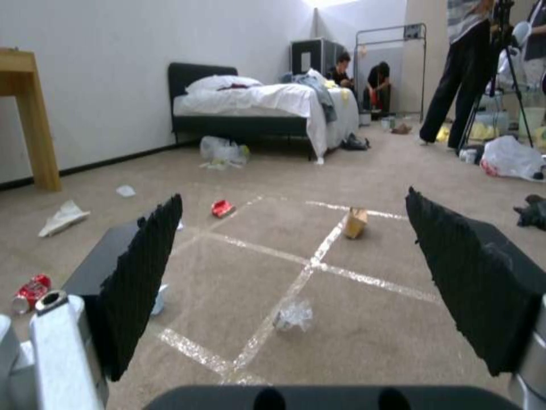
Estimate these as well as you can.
The z-distance from the camera to the spot at pixel (x=210, y=304) is 0.9m.
The front-to-back separation from the spot at pixel (x=365, y=238) back to the spot at pixel (x=266, y=67) is 4.2m.
The spot at pixel (x=379, y=212) appears at a camera distance of 1.6m.
The estimated distance from the spot at pixel (x=365, y=238) to the spot at pixel (x=210, y=304) is 0.8m.
In camera coordinates, the spot at pixel (x=245, y=312) has a depth of 0.9m.
The distance from the camera to the spot at pixel (x=136, y=126) is 3.2m.
